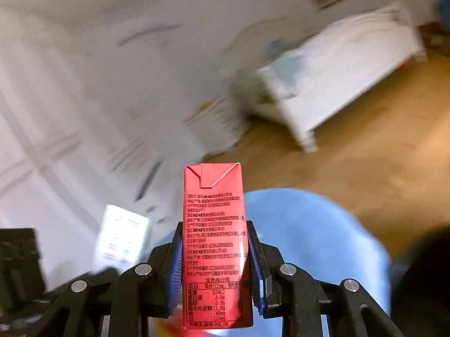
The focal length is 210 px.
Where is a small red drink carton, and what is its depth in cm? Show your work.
Pixel: (214, 225)
Endpoints: (182, 248), (248, 244)
Span in pixels = √((248 − 182)² + (248 − 244)²) = 66 px
Actual span ≈ 3.2 cm
Depth = focal length × actual span / span in pixels = 210 × 3.2 / 66 = 10.2 cm
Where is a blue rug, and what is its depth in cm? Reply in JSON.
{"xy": [315, 242], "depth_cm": 30.1}
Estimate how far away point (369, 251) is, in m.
0.218
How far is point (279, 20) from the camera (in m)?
2.777
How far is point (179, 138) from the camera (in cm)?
282.2
